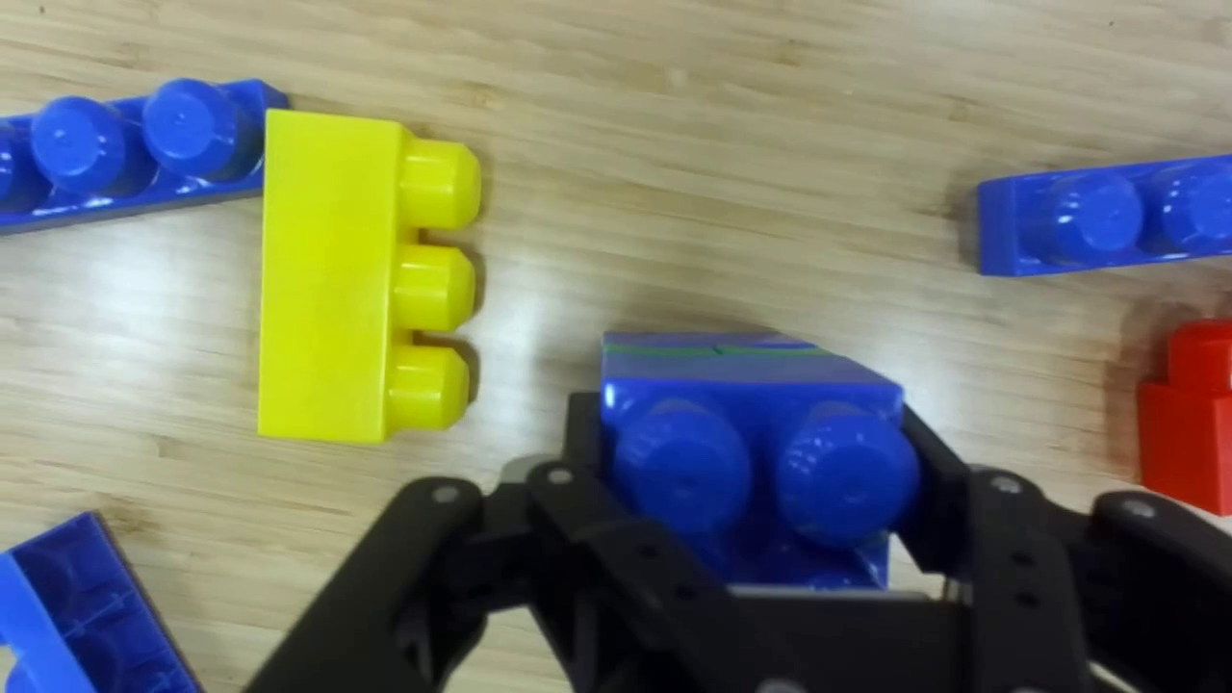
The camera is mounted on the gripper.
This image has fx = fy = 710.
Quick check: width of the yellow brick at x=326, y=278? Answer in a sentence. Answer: In reality, the yellow brick at x=326, y=278 is 6.3 centimeters wide.
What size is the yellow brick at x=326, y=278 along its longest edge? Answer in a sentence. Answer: Lengthwise, the yellow brick at x=326, y=278 comes in at around 9.6 centimeters.
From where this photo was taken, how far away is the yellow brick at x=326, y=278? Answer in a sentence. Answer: The distance between the camera and the yellow brick at x=326, y=278 comes out to 21.1 centimeters.
